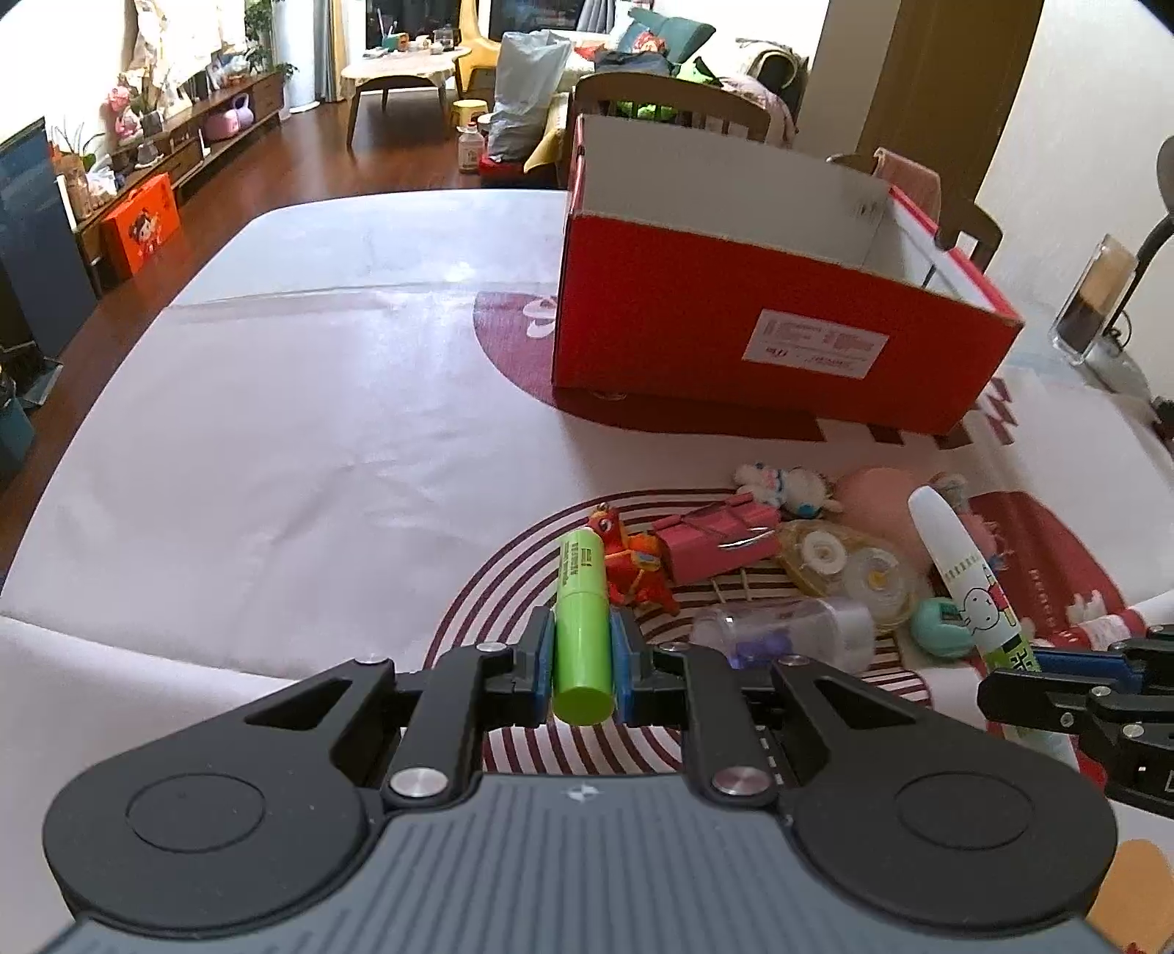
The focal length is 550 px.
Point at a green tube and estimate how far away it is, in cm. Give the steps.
Location: (580, 604)
Edge pixels: (555, 626), (608, 626)
Span in the image = 608 - 555 = 53 px
True span: about 1.3 cm
Depth = focal length * true span / span in the image = 550 * 1.3 / 53 = 13.5 cm
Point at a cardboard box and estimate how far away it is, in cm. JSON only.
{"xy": [731, 269], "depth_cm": 23.5}
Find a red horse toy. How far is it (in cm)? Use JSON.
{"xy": [633, 568], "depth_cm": 22.2}
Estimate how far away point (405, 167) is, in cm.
234.0
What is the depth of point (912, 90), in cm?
142.0
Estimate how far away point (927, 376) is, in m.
0.281
